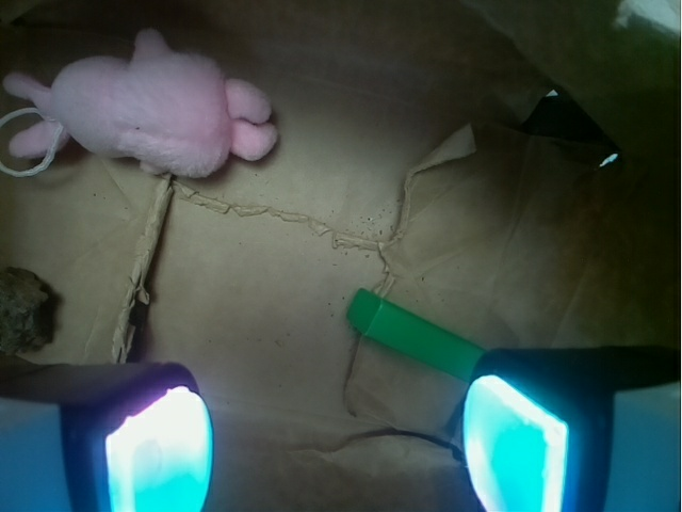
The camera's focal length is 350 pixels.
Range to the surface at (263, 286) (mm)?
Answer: I'd say 169 mm.
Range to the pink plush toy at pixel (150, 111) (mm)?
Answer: I'd say 118 mm.
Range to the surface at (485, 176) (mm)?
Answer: I'd say 162 mm.
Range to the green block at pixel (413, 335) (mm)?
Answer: I'd say 137 mm.
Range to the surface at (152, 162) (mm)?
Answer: I'd say 134 mm.
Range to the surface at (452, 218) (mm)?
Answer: I'd say 165 mm.
